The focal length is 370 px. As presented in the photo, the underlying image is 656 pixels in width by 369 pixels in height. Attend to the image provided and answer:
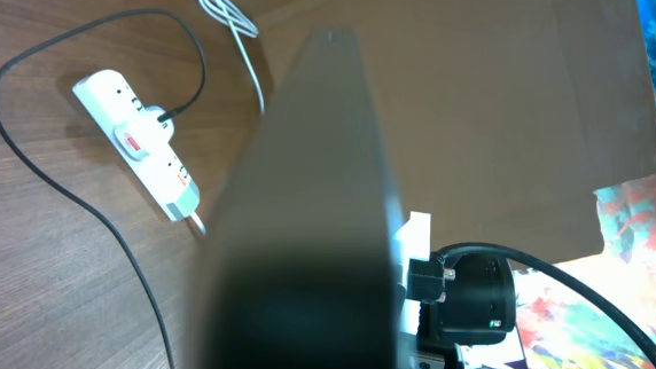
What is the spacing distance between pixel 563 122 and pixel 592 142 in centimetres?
7.6

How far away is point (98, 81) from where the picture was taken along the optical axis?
43.5cm

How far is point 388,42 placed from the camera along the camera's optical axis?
2.720ft

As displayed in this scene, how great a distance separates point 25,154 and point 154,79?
227 mm

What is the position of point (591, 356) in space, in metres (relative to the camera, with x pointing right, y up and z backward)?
(1.563, -1.024, -2.105)

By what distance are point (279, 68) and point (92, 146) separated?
0.562m

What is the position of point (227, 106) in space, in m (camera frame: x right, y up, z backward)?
(-0.189, 0.149, -0.715)

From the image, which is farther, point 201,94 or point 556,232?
point 556,232

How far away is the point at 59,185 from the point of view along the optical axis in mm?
386

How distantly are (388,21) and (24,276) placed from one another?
76.8 centimetres

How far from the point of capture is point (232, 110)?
2.375 ft

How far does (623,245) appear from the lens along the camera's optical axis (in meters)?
2.042

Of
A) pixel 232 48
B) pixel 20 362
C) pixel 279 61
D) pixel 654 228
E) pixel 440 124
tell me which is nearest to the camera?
pixel 20 362

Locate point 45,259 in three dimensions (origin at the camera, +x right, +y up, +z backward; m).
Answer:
(-0.267, -0.071, -0.358)

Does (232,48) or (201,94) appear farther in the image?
(232,48)

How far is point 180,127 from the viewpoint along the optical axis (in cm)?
57.8

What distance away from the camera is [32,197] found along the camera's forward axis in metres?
0.362

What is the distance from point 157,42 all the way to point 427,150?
0.581 meters

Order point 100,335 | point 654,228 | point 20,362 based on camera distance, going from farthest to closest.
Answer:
point 654,228 → point 100,335 → point 20,362

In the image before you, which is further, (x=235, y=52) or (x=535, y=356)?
(x=535, y=356)

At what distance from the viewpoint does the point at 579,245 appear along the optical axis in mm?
825

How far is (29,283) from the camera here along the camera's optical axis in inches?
13.41

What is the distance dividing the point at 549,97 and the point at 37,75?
2.830 ft
